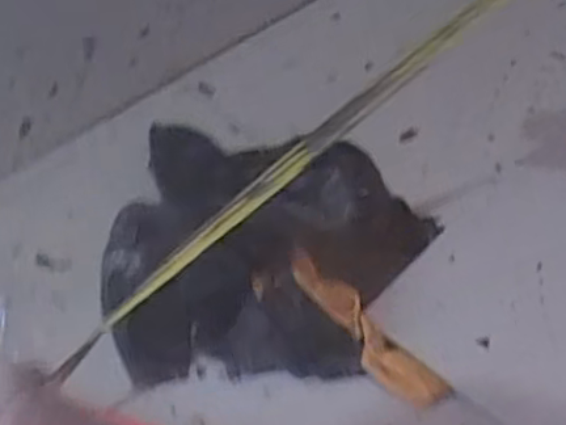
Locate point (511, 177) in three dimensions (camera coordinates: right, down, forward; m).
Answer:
(0.209, -0.032, 0.759)

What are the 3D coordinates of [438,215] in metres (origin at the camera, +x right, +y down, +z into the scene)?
(0.135, 0.003, 0.728)

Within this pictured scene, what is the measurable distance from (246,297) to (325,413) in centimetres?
10.5

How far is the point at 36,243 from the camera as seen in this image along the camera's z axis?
0.81 metres

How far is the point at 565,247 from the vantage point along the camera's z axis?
2.300ft

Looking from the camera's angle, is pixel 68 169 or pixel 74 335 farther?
pixel 68 169

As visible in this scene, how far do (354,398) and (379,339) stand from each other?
48 mm

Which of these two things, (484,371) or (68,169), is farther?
(68,169)

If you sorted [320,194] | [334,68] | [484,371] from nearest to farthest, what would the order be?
[484,371], [320,194], [334,68]

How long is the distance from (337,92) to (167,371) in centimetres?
37.0

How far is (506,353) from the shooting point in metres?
0.64

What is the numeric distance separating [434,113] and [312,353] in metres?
0.30

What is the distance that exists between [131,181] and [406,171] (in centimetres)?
27.7

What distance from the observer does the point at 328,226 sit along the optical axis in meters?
0.68

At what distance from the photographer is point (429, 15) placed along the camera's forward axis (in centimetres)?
92.5

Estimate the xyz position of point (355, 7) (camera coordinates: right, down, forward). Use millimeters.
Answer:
(81, -229, 931)

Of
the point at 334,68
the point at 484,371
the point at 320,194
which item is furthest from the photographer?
the point at 334,68

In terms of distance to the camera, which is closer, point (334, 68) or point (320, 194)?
point (320, 194)

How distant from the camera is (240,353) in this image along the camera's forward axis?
639mm

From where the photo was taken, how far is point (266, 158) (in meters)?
0.76

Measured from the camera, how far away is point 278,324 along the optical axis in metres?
0.64

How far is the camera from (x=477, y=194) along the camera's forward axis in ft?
2.47

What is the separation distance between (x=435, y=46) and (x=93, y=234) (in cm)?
47.2
